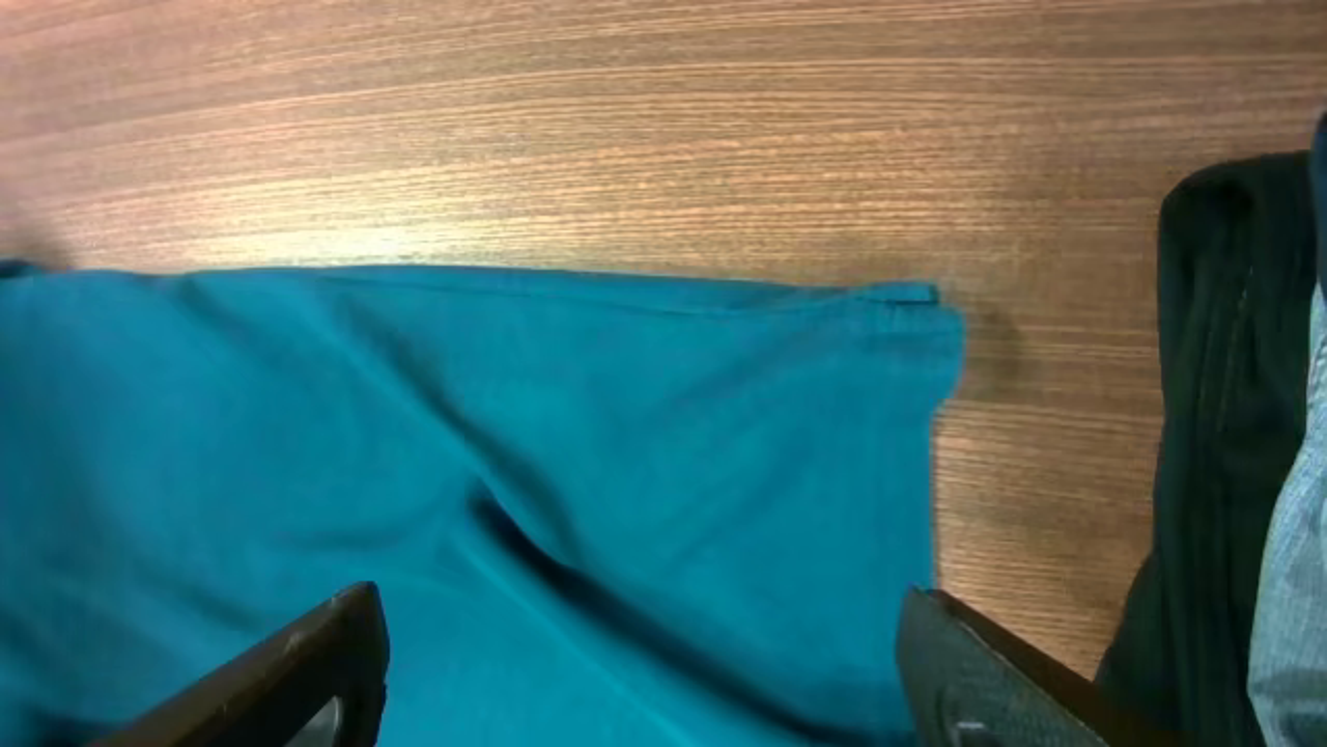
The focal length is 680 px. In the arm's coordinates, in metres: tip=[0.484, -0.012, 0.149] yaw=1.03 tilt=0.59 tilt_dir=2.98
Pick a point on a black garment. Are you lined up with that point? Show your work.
Black garment: at (1236, 277)
Spot straight below the gripper: (765, 515)
Error right in the image ~ 0.140 m
Error up in the image ~ 0.074 m
Image right, in the arm's axes = (cos(yaw), sin(yaw)) = (cos(1.03), sin(1.03)) = (0.515, 0.857)
Image up, in the arm's axes = (-sin(yaw), cos(yaw)) = (-0.857, 0.515)
Move = error right * image right + error up * image up = 0.140 * (0.515, 0.857) + 0.074 * (-0.857, 0.515) = (0.009, 0.158) m
New position = tip + move = (0.484, -0.012) + (0.009, 0.158) = (0.493, 0.146) m
Distance to move = sqrt(0.009**2 + 0.158**2) = 0.158 m
Lined up (within 0.02 m)? 0.158 >= 0.02, so no
